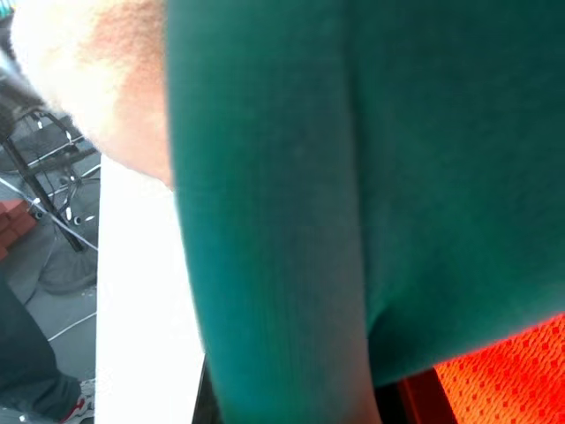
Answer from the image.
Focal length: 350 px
Prompt: How far from the camera would you say the point at 331,207 is, in inches? No need to be exact.
Response: 2

Prompt: What's nearer the camera in this picture, the point at 106,405 or the point at 283,193?
Response: point at 283,193

Prompt: Which is nearer to the camera, would you say: the point at 126,309 or the point at 234,78?
Response: point at 234,78

